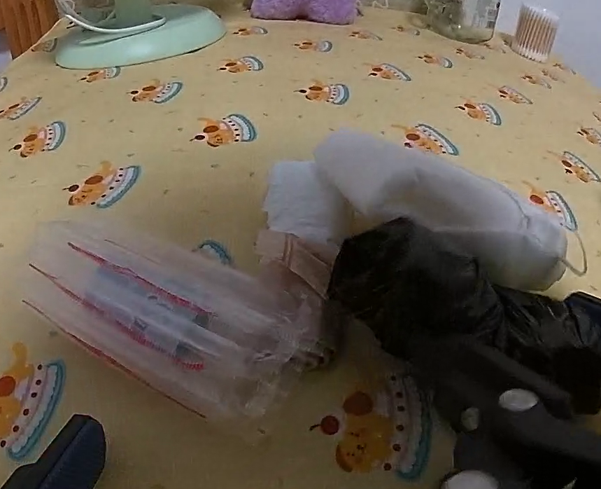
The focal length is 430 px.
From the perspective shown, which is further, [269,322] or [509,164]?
[509,164]

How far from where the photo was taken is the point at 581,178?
243 mm

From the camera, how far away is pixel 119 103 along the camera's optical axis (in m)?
0.265

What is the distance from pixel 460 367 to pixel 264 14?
45.8 centimetres

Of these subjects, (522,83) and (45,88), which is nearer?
(45,88)

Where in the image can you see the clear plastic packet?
(168,319)

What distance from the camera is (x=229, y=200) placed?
0.189m

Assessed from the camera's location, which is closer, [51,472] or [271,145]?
[51,472]

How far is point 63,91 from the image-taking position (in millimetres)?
287

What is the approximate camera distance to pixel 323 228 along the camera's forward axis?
14.8cm

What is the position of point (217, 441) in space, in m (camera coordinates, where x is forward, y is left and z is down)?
(0.110, 0.023, 0.055)

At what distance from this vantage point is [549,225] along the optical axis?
13.3 centimetres

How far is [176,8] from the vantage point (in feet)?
1.307

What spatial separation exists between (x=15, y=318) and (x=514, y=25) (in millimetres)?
713

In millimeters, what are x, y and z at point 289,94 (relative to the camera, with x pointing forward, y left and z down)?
(279, 7, -101)

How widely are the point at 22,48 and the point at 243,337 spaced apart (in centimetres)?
59.2

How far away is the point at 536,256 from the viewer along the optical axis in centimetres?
13.0

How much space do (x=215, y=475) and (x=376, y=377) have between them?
5.8 centimetres
